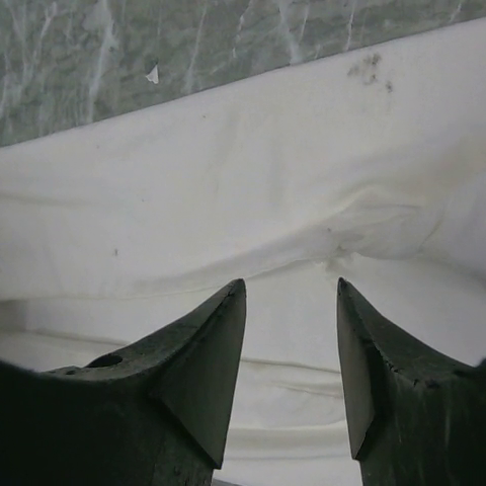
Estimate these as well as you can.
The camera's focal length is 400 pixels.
Question: State the lateral offset of the white cloth located at (422,184) with respect to the gripper tips. Tell me briefly.
Answer: My estimate is 0.060 m right.

Question: How much does the wrist need to advance for the fingertips to be even with the white cloth located at (422,184)? Tell me briefly.
Answer: About 0.058 m along the axis.

